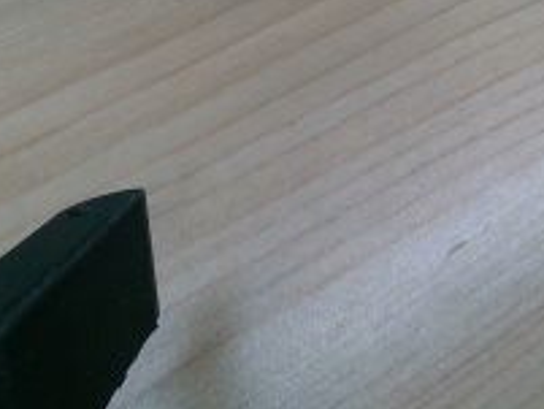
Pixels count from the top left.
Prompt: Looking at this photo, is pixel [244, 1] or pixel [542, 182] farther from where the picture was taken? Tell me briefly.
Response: Pixel [244, 1].

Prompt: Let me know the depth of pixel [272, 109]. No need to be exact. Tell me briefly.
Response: Approximately 14 cm.

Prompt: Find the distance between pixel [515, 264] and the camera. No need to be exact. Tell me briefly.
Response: I'd estimate 12 cm.

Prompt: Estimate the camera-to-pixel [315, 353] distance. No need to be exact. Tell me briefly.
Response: Roughly 12 cm.

